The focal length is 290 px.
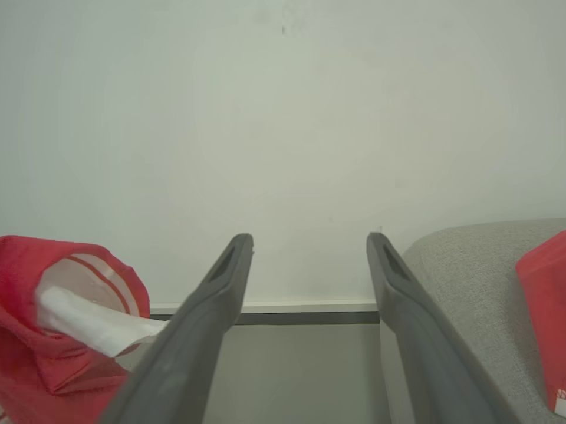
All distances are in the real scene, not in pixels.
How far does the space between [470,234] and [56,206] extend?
2.401 ft

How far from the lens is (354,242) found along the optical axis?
53.6 centimetres

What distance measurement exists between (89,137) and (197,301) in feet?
1.874

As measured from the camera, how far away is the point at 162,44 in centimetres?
45.8

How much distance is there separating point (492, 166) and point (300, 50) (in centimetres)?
35.2

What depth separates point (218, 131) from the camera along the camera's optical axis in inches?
19.54

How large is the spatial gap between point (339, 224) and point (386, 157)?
0.143 meters

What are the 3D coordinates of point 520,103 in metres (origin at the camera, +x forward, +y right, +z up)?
(0.394, 0.353, 0.165)

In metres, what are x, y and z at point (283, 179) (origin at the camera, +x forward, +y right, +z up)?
(0.510, 0.002, 0.055)

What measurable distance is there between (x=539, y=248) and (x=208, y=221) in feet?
1.658

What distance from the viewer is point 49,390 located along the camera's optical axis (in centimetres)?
20.5

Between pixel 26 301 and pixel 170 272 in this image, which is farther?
pixel 170 272

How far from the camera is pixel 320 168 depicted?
0.490 metres

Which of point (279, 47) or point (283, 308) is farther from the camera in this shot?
point (283, 308)

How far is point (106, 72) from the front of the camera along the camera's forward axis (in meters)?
0.489

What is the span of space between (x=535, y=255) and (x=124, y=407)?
0.289 m

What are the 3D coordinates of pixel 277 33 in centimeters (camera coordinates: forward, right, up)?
(42.4, -0.7, 25.0)

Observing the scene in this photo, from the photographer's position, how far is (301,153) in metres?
0.486

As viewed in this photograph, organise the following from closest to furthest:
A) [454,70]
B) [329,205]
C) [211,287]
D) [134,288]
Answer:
[211,287] < [134,288] < [454,70] < [329,205]

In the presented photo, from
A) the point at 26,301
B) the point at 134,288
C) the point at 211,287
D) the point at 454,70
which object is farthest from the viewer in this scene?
the point at 454,70

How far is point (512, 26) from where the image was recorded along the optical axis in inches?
14.18

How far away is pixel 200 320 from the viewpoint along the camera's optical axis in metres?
0.075

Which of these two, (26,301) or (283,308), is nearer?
(26,301)
